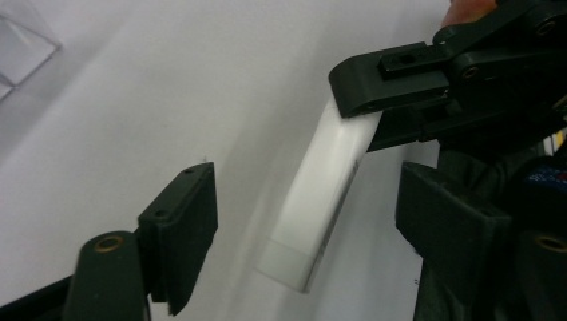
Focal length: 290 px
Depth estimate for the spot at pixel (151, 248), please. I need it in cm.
About 6.6 cm.
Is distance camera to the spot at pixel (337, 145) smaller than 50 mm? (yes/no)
No.
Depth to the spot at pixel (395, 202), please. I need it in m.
About 0.195 m.
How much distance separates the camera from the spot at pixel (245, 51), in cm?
About 22.4 cm.
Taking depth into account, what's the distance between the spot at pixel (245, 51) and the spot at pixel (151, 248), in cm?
About 18.9 cm.
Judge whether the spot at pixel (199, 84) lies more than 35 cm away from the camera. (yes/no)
No.
